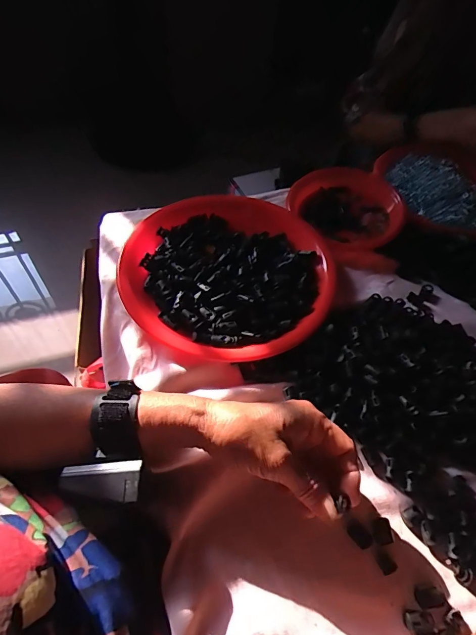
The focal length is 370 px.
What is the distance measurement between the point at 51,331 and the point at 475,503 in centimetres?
95.6

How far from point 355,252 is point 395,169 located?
205mm

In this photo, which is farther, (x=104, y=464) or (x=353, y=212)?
(x=353, y=212)

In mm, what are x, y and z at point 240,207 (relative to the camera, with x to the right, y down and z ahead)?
(4, -152, 518)

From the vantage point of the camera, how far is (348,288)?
46.5 cm

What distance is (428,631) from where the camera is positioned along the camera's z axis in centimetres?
27.6

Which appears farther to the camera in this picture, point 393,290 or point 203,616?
point 393,290

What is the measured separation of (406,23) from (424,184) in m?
0.323

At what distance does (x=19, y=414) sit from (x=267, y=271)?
11.70 inches

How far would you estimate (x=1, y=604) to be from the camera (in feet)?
0.631

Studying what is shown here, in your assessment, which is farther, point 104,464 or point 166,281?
point 166,281

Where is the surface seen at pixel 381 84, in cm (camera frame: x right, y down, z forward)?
(27.3, -44.3, 71.2)

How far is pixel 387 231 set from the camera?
1.649 feet

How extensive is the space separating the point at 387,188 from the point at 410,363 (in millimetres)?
319

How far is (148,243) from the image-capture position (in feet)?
1.545

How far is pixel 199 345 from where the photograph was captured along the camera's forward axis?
39.0 cm

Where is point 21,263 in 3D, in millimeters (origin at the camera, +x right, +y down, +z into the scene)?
(-1233, -310, 2137)

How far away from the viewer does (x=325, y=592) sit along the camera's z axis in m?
0.293

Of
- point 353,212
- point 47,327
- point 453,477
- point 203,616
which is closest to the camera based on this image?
point 203,616

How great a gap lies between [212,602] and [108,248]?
39.5 cm

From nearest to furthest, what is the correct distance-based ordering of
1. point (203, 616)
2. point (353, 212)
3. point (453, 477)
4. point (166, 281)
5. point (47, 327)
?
1. point (203, 616)
2. point (453, 477)
3. point (166, 281)
4. point (353, 212)
5. point (47, 327)

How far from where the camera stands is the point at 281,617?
0.281m

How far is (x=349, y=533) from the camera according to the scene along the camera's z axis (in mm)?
315
